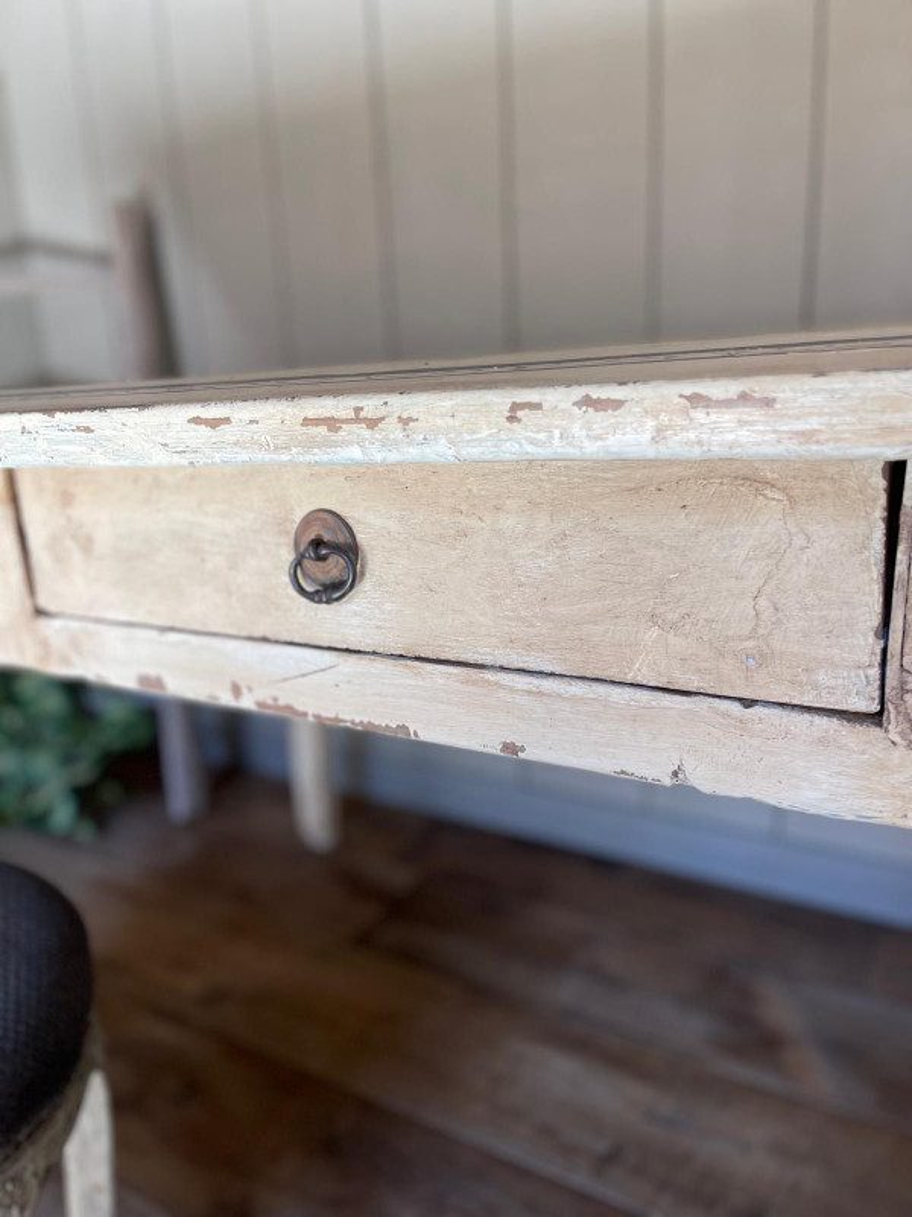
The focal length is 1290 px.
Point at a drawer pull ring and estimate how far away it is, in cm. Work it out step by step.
Position in the image: (324, 549)
Endpoints: (323, 603), (326, 510)
Size in the image = √((326 - 323)² + (603 - 510)²) = 93 px
Actual size ≈ 5.5 cm
Depth = focal length · actual size / size in the image = 1290 · 5.5 / 93 = 76.3 cm
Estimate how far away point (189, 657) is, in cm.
84.6
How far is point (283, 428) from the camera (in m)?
0.695
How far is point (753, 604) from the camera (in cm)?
66.8
